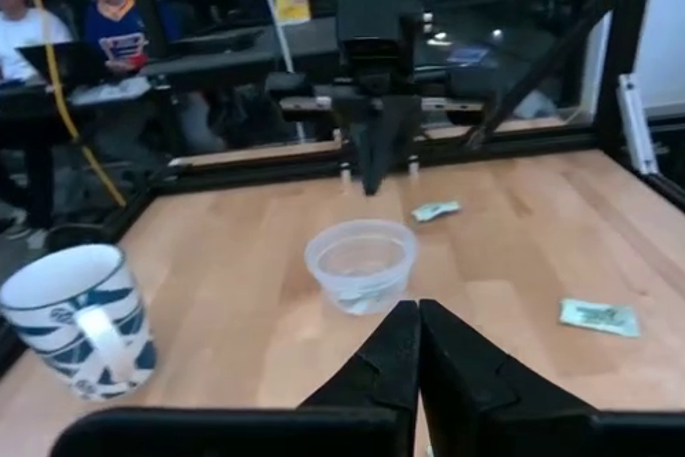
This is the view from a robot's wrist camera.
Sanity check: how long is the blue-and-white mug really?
It comes to about 12.5 centimetres.

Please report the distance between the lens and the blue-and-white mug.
Around 30.4 centimetres.

